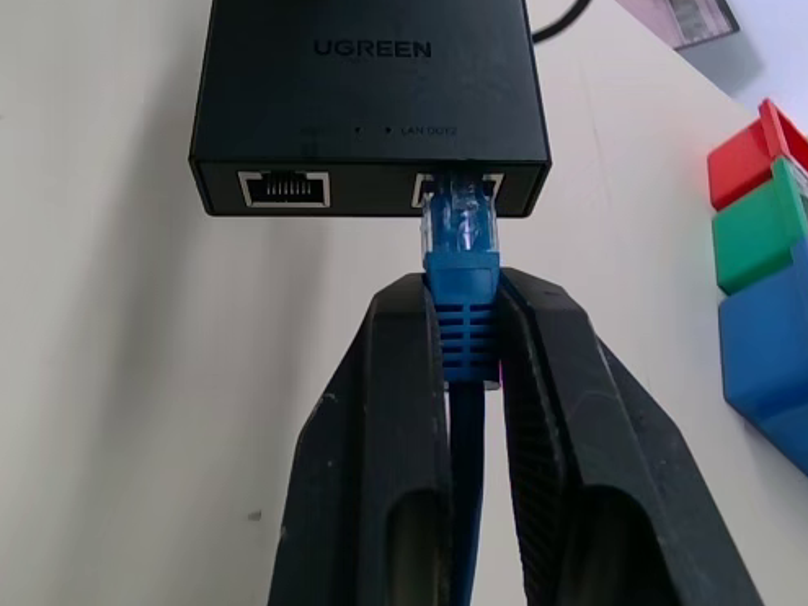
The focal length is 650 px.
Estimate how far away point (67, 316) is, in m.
0.202
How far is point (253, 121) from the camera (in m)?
0.114
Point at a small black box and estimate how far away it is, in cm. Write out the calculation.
Location: (363, 77)
Edge pixels: (201, 85), (538, 87)
Size in the image = sqrt((538 - 201)**2 + (87 - 85)**2) = 337 px
Physical size ~ 6.3 cm
Depth = focal length * physical size / size in the image = 650 * 6.3 / 337 = 12.2 cm
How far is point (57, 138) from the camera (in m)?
0.233
